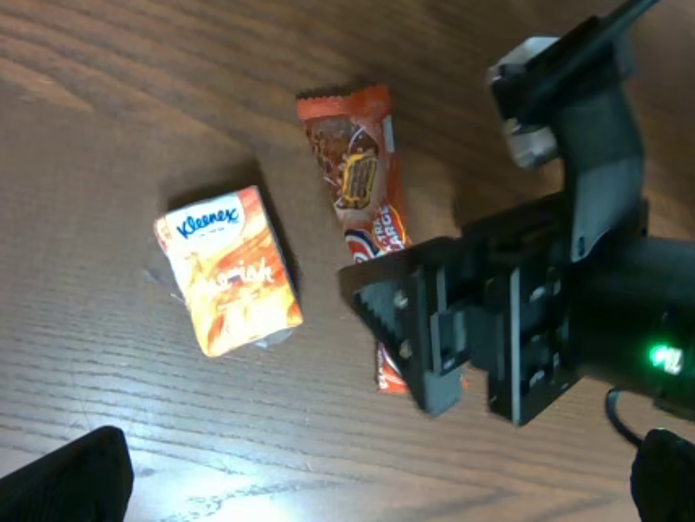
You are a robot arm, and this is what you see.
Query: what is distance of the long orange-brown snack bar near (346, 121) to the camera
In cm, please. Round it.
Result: 28 cm
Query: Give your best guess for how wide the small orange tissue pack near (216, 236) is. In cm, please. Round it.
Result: 5 cm
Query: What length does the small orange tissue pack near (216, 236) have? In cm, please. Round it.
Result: 7 cm
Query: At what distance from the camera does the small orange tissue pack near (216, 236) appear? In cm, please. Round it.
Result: 26 cm
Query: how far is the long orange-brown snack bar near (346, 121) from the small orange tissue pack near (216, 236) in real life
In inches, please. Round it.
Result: 4 in
